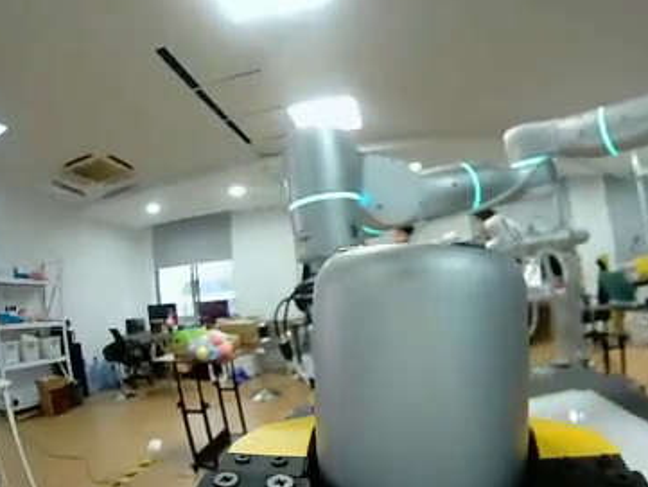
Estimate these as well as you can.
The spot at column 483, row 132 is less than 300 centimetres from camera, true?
no
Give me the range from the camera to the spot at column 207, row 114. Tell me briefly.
Roughly 309 centimetres from the viewpoint.
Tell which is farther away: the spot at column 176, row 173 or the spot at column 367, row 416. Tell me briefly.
That would be the spot at column 176, row 173.
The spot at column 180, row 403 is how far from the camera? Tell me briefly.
Estimated at 206 centimetres.
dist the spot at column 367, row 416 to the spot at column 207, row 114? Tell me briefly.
Roughly 340 centimetres.
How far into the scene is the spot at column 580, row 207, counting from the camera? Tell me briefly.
I'd estimate 410 centimetres.
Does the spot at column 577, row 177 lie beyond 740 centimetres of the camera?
no
